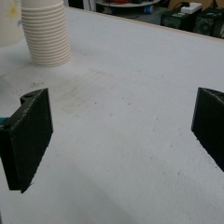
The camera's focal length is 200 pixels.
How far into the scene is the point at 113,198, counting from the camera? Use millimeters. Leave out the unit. 171
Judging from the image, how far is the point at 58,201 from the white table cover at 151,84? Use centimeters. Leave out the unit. 20.3
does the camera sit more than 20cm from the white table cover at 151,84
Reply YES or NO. YES
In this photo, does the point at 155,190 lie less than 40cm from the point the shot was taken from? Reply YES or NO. YES
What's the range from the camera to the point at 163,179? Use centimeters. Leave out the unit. 18.3
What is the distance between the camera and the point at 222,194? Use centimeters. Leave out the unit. 17.3
